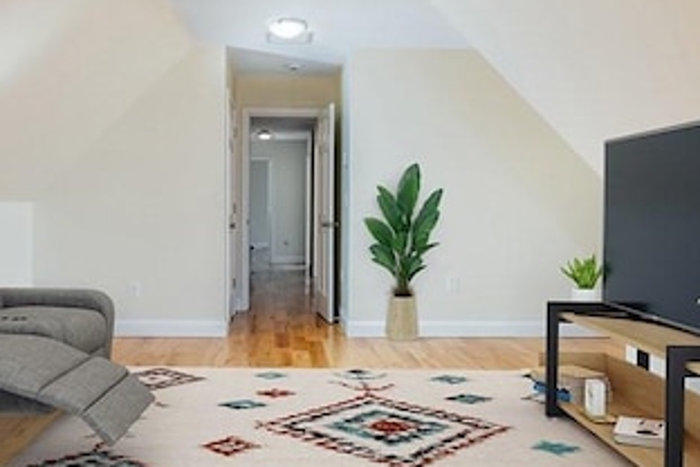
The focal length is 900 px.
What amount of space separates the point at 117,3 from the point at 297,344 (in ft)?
8.77

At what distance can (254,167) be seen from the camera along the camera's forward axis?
15265 mm

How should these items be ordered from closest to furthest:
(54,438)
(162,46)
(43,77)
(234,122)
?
(54,438) < (43,77) < (162,46) < (234,122)

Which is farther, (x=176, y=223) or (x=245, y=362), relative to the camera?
(x=176, y=223)

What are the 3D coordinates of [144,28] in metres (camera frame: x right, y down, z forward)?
(-1.31, -1.31, 5.62)

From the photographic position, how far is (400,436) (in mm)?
3810

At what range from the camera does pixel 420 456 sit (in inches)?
138

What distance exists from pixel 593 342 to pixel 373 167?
80.5 inches

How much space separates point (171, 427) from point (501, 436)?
4.63 ft

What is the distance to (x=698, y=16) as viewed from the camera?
3359 mm

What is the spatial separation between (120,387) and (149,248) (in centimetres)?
343

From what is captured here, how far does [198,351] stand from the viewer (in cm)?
592

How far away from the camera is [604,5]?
3.86 meters

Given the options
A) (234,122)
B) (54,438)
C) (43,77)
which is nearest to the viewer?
(54,438)

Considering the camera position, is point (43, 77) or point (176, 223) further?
point (176, 223)

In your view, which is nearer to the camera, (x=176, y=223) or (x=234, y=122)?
(x=176, y=223)

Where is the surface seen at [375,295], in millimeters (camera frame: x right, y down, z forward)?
(188, 464, 6801)

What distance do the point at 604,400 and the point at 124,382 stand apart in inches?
78.9

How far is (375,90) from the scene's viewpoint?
22.1 feet

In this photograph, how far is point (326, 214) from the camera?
818 centimetres

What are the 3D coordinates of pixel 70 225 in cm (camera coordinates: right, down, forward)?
(-208, -6, 654)

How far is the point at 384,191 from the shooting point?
652 cm

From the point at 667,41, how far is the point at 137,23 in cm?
319
